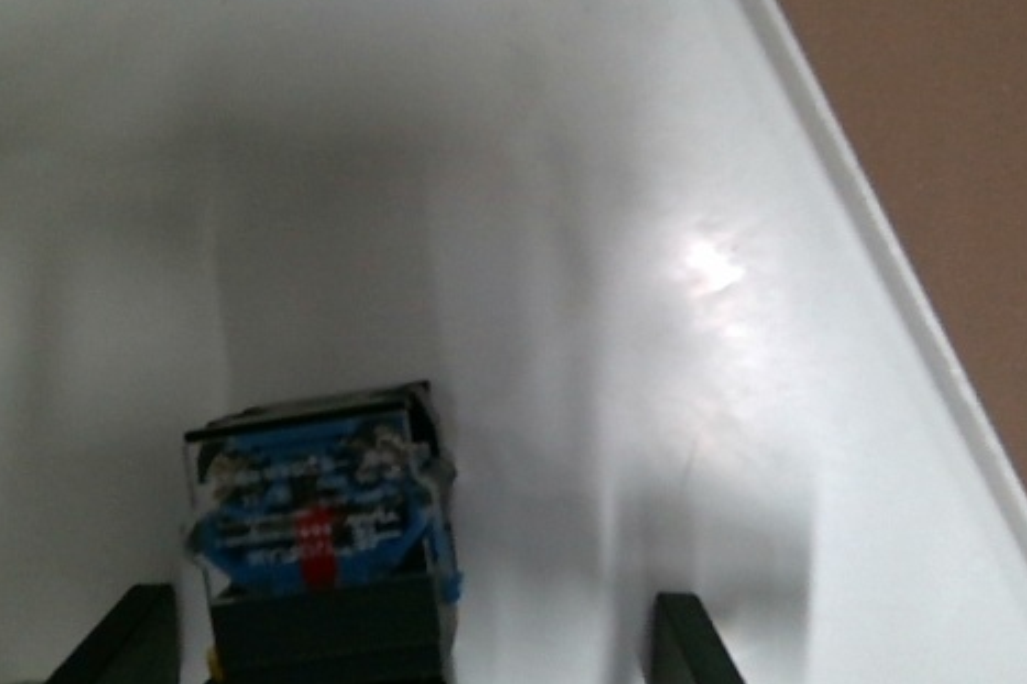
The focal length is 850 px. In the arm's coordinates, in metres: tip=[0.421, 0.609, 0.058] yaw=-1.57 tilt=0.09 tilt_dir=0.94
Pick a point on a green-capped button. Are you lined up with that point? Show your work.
Green-capped button: pixel (322, 577)
Spot straight below the gripper: (424, 614)
Error right in the picture ≈ -0.008 m
Error up in the picture ≈ 0.024 m
Picture right, in the arm's axes = (cos(yaw), sin(yaw)) = (cos(-1.57), sin(-1.57)) = (0.001, -1.000)
Picture up, in the arm's axes = (-sin(yaw), cos(yaw)) = (1.000, 0.001)
Move = error right · picture right + error up · picture up = -0.008 · (0.001, -1.000) + 0.024 · (1.000, 0.001) = (0.024, 0.008) m
Goal = tip + move = (0.421, 0.609) + (0.024, 0.008) = (0.445, 0.617) m
Length of the move = √(0.024² + 0.008²) = 0.025 m
Lined up (within 0.02 m)? 0.025 ≥ 0.02, so no
